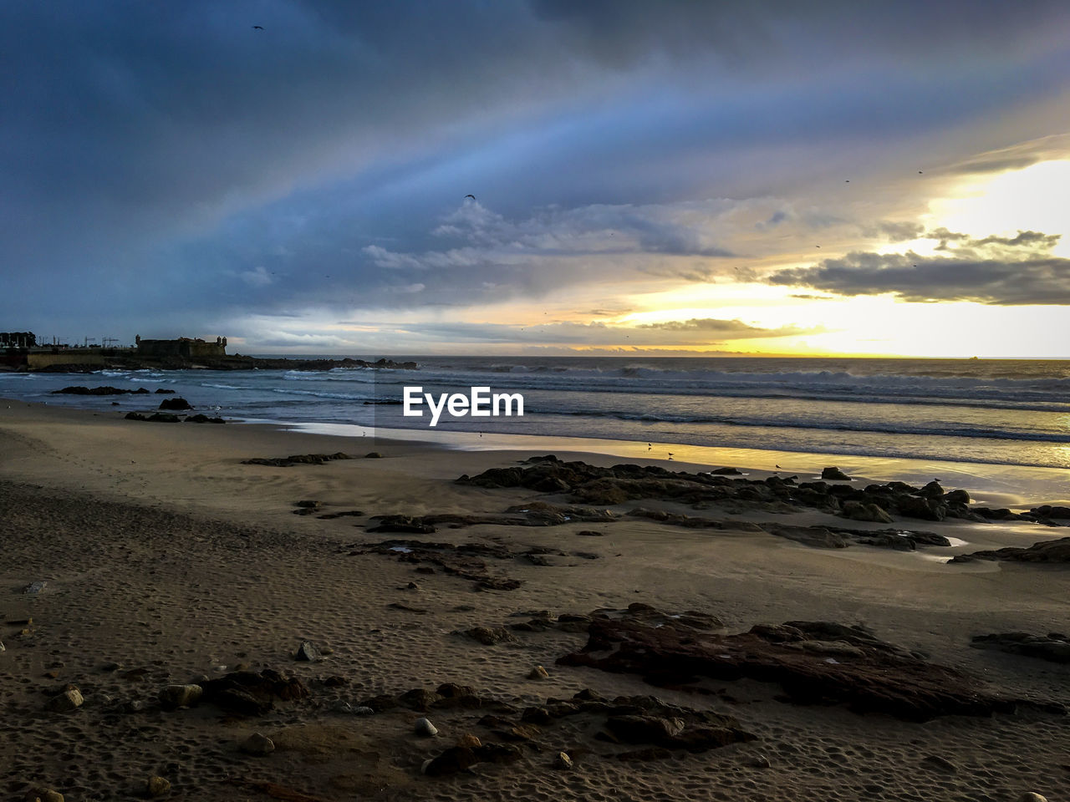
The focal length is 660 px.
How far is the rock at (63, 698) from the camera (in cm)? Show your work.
Endpoints: (47, 709), (81, 693)
Actual size: about 20.5 cm
Size in the image = sqrt((81 - 47)^2 + (709 - 693)^2) = 38 px
Depth = focal length * actual size / size in the image = 660 * 20.5 / 38 = 356.1 cm
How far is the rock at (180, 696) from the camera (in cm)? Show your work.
Endpoints: (158, 696), (203, 694)
Actual size: about 25.1 cm
Size in the image = sqrt((203 - 158)^2 + (696 - 694)^2) = 45 px
Depth = focal length * actual size / size in the image = 660 * 25.1 / 45 = 368.1 cm
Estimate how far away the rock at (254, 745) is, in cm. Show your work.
Endpoints: (242, 741), (274, 749)
Actual size: about 16.6 cm
Size in the image = sqrt((274 - 242)^2 + (749 - 741)^2) = 33 px
Depth = focal length * actual size / size in the image = 660 * 16.6 / 33 = 332.0 cm
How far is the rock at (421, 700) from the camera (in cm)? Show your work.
Endpoints: (400, 695), (437, 703)
Actual size: about 21.8 cm
Size in the image = sqrt((437 - 400)^2 + (703 - 695)^2) = 38 px
Depth = focal length * actual size / size in the image = 660 * 21.8 / 38 = 378.6 cm
